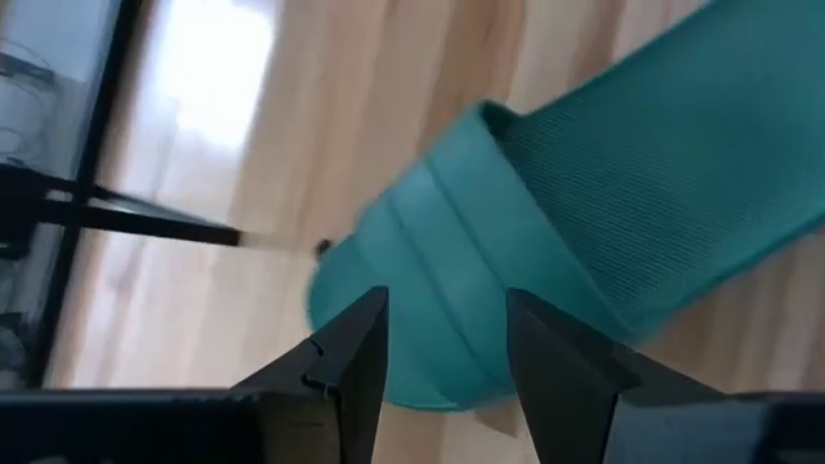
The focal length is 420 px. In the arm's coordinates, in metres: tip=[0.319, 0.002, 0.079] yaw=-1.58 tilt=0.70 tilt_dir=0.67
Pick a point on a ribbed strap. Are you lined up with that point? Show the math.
Ribbed strap: at (450, 279)
Where the gripper would land if lowered vertically: (486, 308)
Error right in the image ≈ -0.012 m
Error up in the image ≈ 0.010 m
Image right, in the arm's axes = (cos(yaw), sin(yaw)) = (cos(-1.58), sin(-1.58)) = (-0.009, -1.000)
Image up, in the arm's axes = (-sin(yaw), cos(yaw)) = (1.000, -0.009)
Move = error right × image right + error up × image up = -0.012 × (-0.009, -1.000) + 0.010 × (1.000, -0.009) = (0.010, 0.012) m
Goal = tip + move = (0.319, 0.002) + (0.010, 0.012) = (0.329, 0.014) m
Length of the move = √(0.010² + 0.012²) = 0.016 m
Lined up (within 0.02 m)? 0.016 < 0.02, so yes
